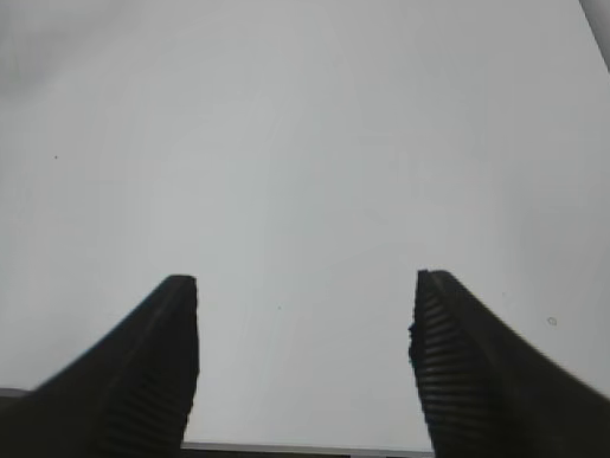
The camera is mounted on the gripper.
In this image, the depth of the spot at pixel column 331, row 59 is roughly 0.502 metres.
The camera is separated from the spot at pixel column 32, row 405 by 0.077 metres.
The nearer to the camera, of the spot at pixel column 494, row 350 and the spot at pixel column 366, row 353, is the spot at pixel column 494, row 350.
